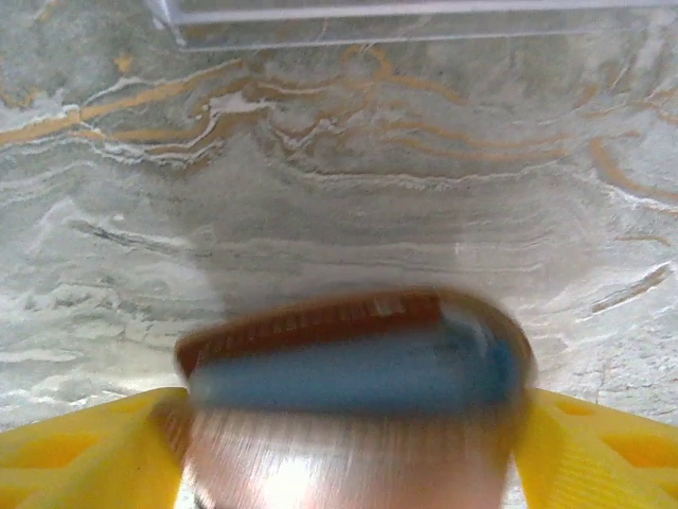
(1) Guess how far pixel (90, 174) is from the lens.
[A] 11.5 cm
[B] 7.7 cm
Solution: [B] 7.7 cm
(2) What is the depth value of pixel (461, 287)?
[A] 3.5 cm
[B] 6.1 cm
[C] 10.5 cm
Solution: [C] 10.5 cm
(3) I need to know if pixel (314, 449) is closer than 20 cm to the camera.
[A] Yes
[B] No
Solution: [A] Yes
